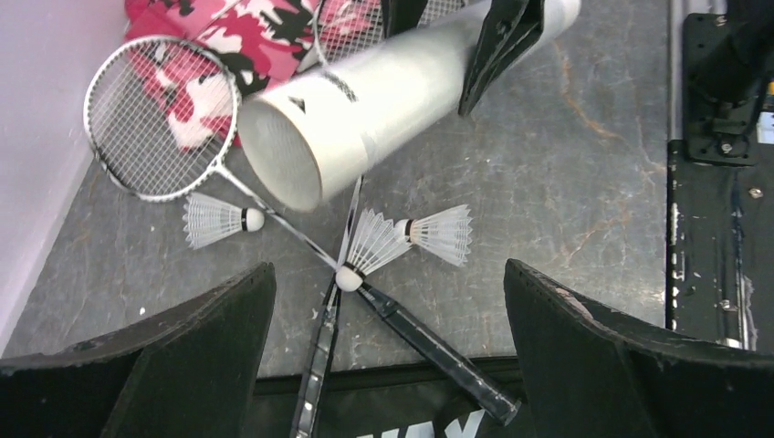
### If a finger tracing straight across the picture must touch the white shuttlecock at x=216, y=219 before the racket handle at x=496, y=401, does it start from the right or left?
left

### If someone named the wrong side of the racket handle at x=496, y=401 for the white shuttlecock at x=216, y=219 from the camera's view, which side would a correction say: right or left?
left

